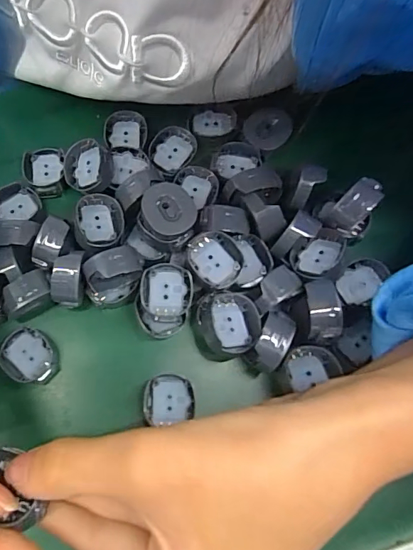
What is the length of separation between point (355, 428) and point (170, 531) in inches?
2.30

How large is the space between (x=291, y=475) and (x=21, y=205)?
7.36 inches

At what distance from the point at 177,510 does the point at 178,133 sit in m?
0.197

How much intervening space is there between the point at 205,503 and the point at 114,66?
7.57 inches

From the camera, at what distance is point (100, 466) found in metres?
0.120

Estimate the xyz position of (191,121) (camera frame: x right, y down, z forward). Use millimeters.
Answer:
(-14, -92, 256)

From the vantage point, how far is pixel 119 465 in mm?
118

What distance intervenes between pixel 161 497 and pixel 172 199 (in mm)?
136

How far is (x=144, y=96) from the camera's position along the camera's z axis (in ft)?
0.724

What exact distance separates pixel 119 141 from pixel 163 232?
0.076 meters

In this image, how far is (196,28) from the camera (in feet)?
0.589

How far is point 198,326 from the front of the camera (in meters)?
0.219

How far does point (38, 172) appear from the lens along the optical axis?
23.3 cm

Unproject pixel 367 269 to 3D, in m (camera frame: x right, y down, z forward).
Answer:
(0.077, -0.004, 0.246)

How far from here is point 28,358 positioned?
20.4cm

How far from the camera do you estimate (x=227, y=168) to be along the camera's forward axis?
9.92 inches

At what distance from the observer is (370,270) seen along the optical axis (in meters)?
0.246

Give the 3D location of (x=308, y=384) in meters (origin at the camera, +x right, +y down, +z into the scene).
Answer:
(0.042, 0.049, 0.212)
